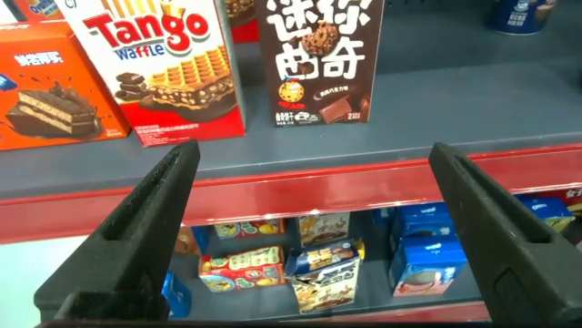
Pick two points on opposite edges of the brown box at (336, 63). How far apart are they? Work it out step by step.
True size ≈ 9.0 cm
Edges: (264, 63), (376, 63)
Size in pixels = 376 − 264 = 112 px
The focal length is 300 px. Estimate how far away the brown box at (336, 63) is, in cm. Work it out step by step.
Distance from the camera = focal length × true size ÷ size in pixels = 300 × 9.0 ÷ 112 = 24.1 cm
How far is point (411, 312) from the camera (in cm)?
56.1
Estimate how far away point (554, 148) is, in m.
0.251
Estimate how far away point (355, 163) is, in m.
0.253
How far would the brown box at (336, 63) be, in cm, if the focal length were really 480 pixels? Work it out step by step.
Distance from the camera = focal length × true size ÷ size in pixels = 480 × 9.0 ÷ 112 = 38.6 cm
